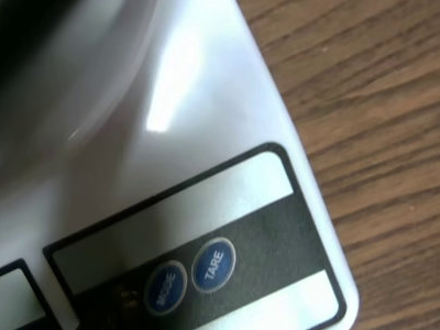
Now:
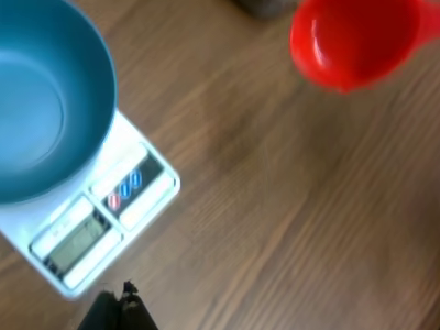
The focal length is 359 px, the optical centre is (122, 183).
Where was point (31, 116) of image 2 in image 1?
out of view
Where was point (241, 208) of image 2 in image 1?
out of view
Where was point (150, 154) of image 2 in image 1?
[297, 201]
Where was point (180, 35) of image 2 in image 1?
out of view
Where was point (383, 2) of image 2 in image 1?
out of view
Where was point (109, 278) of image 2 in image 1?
out of view
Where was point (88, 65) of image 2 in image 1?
out of view
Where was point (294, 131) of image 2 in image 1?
out of view
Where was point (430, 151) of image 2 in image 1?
out of view
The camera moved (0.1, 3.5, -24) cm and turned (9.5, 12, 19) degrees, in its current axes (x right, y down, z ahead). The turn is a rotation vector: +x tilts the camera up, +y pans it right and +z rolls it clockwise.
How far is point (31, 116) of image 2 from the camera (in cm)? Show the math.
In image 1: out of view, so can't triangulate
Depth by eye: about 30.9 cm
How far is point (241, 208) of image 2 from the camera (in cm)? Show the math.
In image 1: out of view, so can't triangulate
Depth by eye: about 36.7 cm
